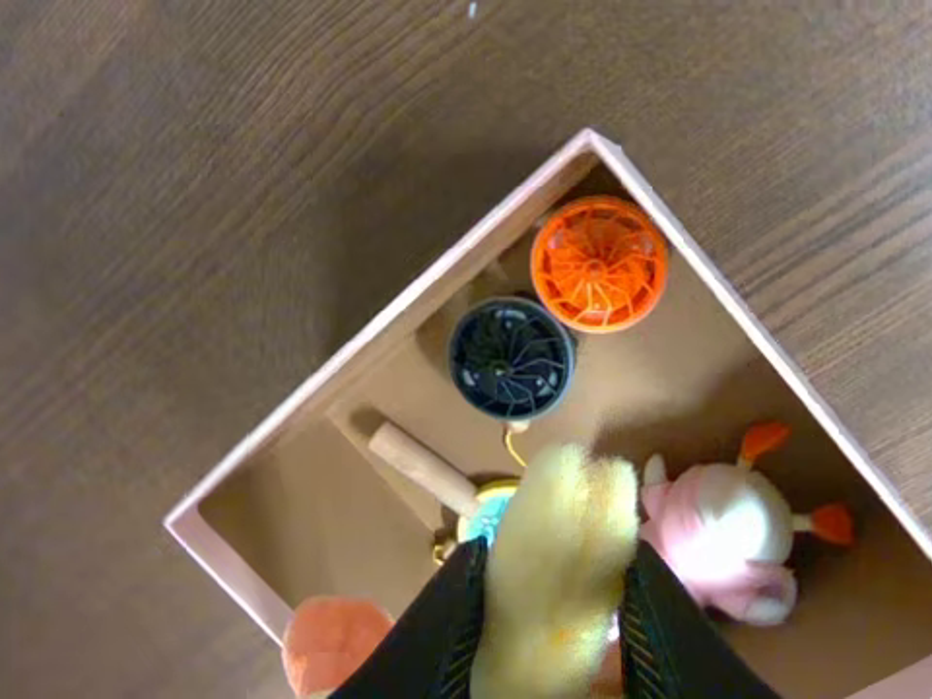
Question: Dragging a cursor across the photo from the left edge to the right edge, which would it pass first, the pink toy at (721, 525) or the pale yellow plush toy at (565, 546)?
Answer: the pale yellow plush toy

Question: From the camera's viewpoint, on which side of the pink toy at (721, 525) is the pale yellow plush toy at (565, 546) not located: left or right?
Answer: right

